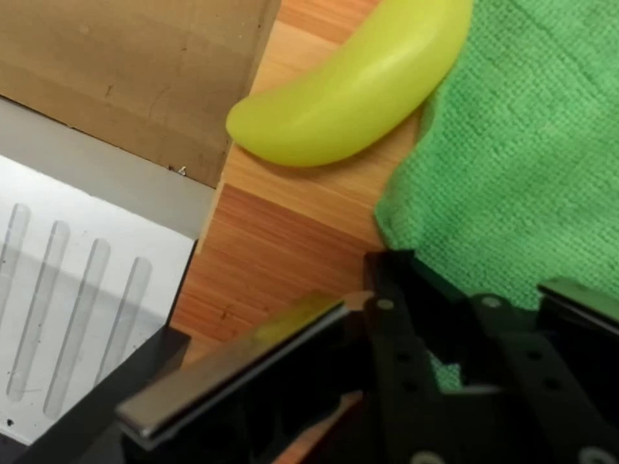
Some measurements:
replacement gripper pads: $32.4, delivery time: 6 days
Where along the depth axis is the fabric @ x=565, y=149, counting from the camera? The picture puts the fabric @ x=565, y=149 at a depth of 0.157 m.
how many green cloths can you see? just one
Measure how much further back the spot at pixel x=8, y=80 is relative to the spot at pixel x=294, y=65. Relative to the spot at pixel x=294, y=65, the spot at pixel x=8, y=80 is further back by 0.135 m.
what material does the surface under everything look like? wood
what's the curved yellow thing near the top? banana
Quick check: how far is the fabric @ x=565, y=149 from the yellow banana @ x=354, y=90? The fabric @ x=565, y=149 and the yellow banana @ x=354, y=90 sit about 0.075 m from each other.
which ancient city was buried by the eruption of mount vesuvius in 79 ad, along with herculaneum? Pompeii was buried by that eruption.
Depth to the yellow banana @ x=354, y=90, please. The camera is separated from the yellow banana @ x=354, y=90 by 0.141 m.
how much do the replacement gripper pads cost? The replacement gripper pads cost $32.4.
